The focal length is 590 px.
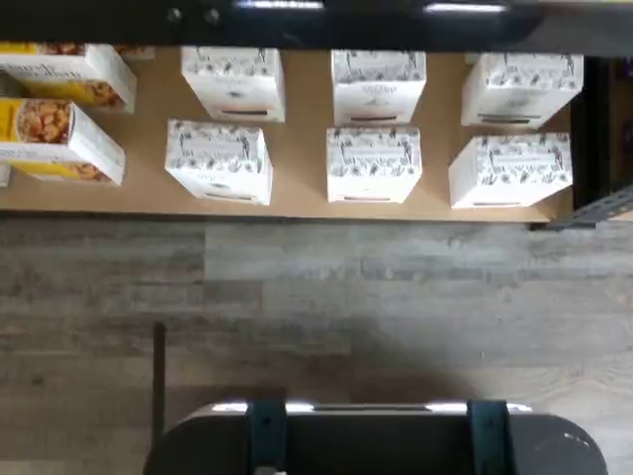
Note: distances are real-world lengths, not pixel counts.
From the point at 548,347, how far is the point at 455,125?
398mm

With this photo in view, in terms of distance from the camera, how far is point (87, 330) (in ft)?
3.27

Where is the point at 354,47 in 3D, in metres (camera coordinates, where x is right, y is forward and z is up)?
(0.018, 0.360, 0.121)

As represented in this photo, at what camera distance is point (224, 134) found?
771 mm

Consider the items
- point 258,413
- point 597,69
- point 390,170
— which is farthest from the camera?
point 597,69

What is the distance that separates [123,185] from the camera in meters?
0.95

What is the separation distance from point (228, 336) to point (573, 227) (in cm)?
60.8

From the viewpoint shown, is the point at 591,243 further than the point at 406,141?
Yes

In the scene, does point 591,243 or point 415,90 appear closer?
point 415,90

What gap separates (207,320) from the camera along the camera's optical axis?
99.7 cm

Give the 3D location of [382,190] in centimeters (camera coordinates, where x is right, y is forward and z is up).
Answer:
(8.2, 85.1, 8.3)

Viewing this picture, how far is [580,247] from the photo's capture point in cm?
101.2

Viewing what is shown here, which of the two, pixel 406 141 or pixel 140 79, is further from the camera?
pixel 140 79

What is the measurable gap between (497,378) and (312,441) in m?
0.44

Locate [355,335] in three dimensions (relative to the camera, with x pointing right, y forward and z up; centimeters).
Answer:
(5.1, 99.4, -14.6)

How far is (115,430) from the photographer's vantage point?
3.214 ft

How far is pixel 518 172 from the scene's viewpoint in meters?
0.76

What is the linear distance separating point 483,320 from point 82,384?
671 millimetres

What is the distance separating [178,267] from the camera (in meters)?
1.01

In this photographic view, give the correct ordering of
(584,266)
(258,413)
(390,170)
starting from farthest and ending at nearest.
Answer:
1. (584,266)
2. (390,170)
3. (258,413)

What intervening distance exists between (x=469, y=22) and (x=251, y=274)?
724 millimetres

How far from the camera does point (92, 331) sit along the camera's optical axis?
99.6 cm

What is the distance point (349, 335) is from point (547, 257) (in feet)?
1.18
